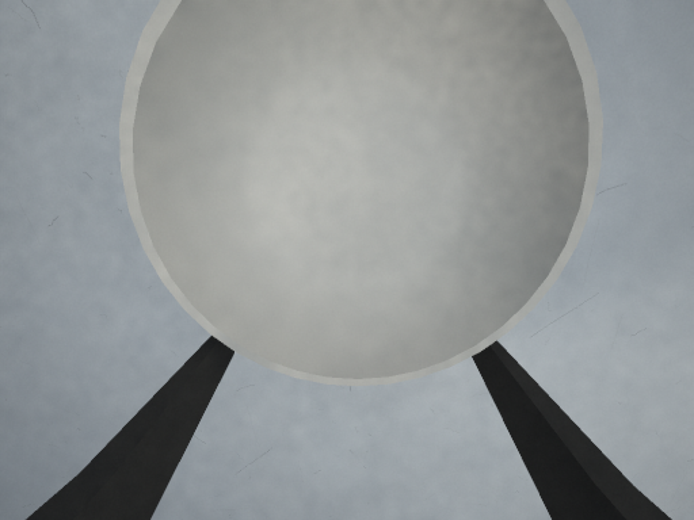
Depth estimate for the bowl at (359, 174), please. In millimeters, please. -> Around 93 mm.
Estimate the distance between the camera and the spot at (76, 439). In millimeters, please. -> Around 145 mm.
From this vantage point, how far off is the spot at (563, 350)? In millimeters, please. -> Around 123 mm.
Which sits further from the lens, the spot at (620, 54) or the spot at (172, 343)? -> The spot at (172, 343).
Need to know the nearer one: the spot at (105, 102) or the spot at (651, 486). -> The spot at (105, 102).
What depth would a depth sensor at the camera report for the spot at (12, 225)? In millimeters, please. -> Around 104 mm.
